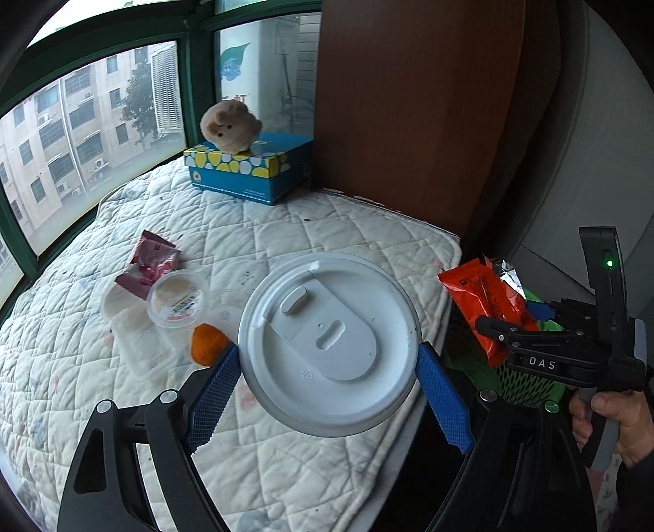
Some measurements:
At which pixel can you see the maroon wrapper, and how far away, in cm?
(149,262), 27.5 cm
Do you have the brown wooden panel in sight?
Yes
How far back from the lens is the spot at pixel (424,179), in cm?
36.2
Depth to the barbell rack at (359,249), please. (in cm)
Not in frame
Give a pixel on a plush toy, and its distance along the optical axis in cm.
(231,127), 31.0 cm
